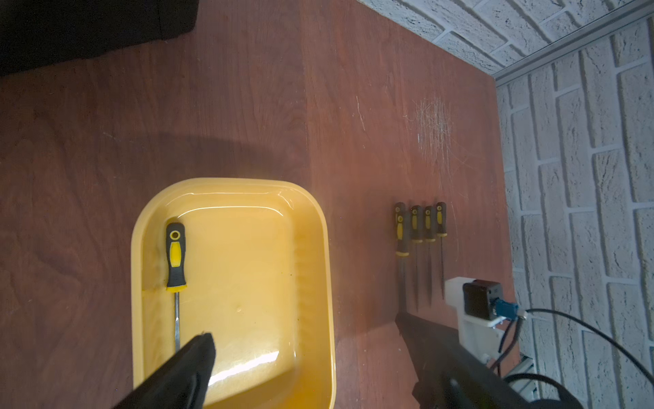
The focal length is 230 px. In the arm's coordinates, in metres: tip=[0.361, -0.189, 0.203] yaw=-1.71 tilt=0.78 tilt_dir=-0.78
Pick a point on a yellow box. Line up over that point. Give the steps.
Yellow box: at (255, 297)
Where the gripper would land: (236, 278)
Offset right in the image ≈ 0.022 m
Offset up in the image ≈ -0.022 m
Image right, in the arm's axes = (cos(yaw), sin(yaw)) = (cos(-1.71), sin(-1.71)) = (-0.139, -0.990)
Image up, in the arm's axes = (-sin(yaw), cos(yaw)) = (0.990, -0.139)
Move = offset right × image right + offset up × image up = 0.022 × (-0.139, -0.990) + (-0.022) × (0.990, -0.139) = (-0.025, -0.019) m
New position = tip + move = (0.361, -0.189) + (-0.025, -0.019) = (0.336, -0.208) m
Distance to move = √((-0.025)² + (-0.019)²) = 0.031 m
Already lined up (within 0.02 m)? 0.031 ≥ 0.02, so no
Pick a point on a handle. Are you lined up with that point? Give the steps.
Handle: at (175, 233)
Where the gripper would land: (236, 278)
Offset right in the image ≈ -0.060 m
Offset up in the image ≈ 0.046 m
Image right, in the arm's axes = (cos(yaw), sin(yaw)) = (cos(-1.71), sin(-1.71)) = (-0.139, -0.990)
Image up, in the arm's axes = (-sin(yaw), cos(yaw)) = (0.990, -0.139)
Move = offset right × image right + offset up × image up = -0.060 × (-0.139, -0.990) + 0.046 × (0.990, -0.139) = (0.054, 0.053) m
New position = tip + move = (0.361, -0.189) + (0.054, 0.053) = (0.415, -0.136) m
Distance to move = √(0.054² + 0.053²) = 0.076 m
Lined up (within 0.02 m)? 0.076 ≥ 0.02, so no
